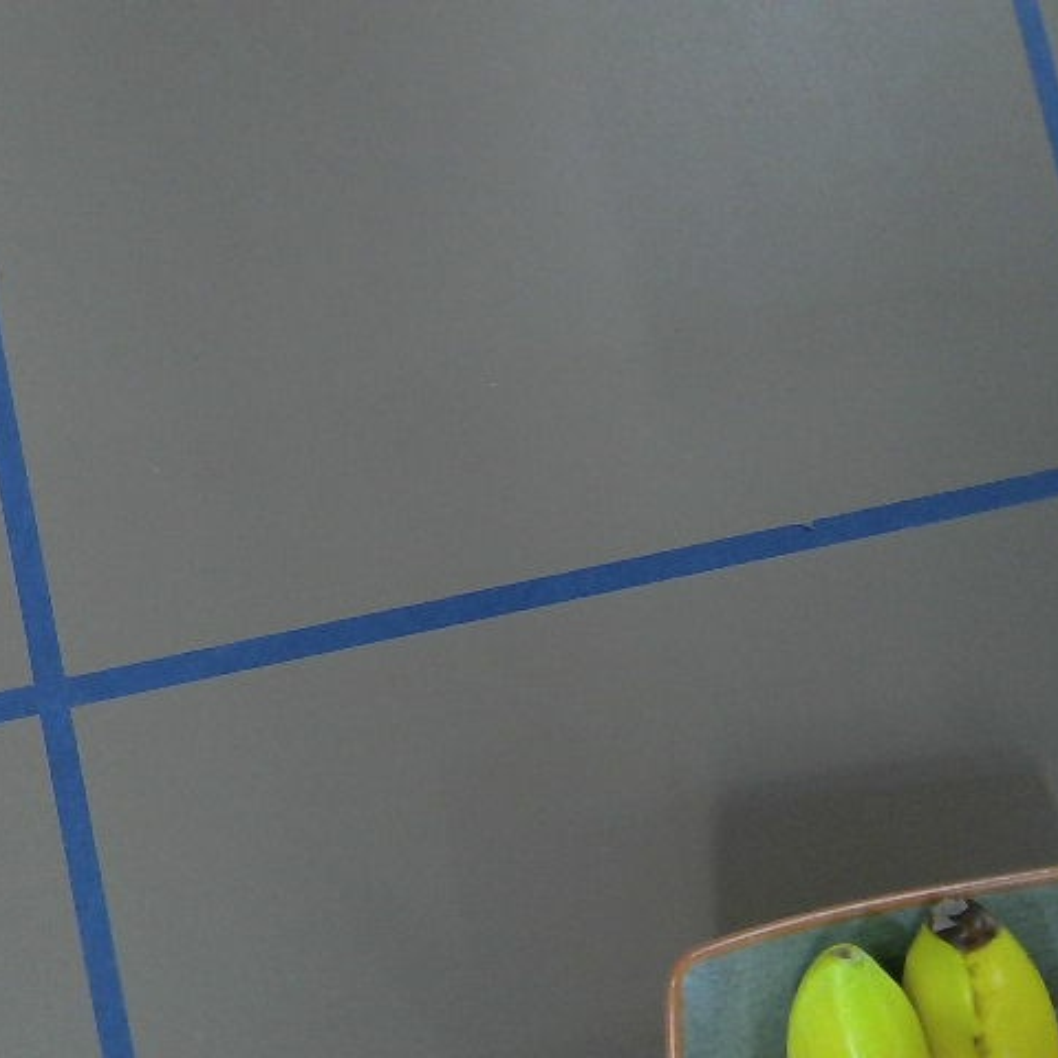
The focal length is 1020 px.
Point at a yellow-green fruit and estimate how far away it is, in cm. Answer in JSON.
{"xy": [854, 1012], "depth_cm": 28.1}
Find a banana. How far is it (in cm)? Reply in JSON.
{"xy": [977, 990], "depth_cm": 28.4}
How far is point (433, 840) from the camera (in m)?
0.35
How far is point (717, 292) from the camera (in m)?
0.37
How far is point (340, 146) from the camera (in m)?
0.37
